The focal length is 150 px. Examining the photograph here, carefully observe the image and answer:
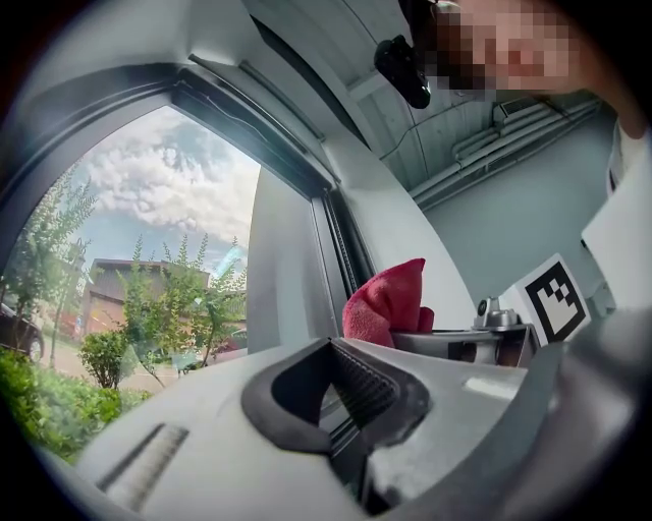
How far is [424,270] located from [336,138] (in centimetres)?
98.7

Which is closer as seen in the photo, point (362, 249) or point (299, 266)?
point (362, 249)

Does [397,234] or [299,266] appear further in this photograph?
[299,266]

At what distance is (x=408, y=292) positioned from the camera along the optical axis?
13.5 cm

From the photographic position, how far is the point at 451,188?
1.392 m

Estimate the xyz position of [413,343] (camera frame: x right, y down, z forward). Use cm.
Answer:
(7.1, 6.9, 10.9)

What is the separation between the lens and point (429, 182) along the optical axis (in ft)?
4.630

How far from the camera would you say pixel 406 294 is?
134 millimetres

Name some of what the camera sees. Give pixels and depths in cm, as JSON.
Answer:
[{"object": "cloth", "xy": [386, 302], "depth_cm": 13.1}]

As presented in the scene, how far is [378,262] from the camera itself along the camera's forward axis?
473 millimetres

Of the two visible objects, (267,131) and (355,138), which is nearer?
(267,131)

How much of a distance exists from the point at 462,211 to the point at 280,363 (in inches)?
92.17

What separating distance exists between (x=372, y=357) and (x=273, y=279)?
2.581 ft

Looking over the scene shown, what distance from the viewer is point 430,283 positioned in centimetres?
36.0

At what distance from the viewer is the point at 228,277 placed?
2027 millimetres

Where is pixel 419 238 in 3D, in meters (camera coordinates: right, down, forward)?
(0.271, -0.067, 0.411)

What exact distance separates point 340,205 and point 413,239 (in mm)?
319

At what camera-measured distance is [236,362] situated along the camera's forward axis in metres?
0.066
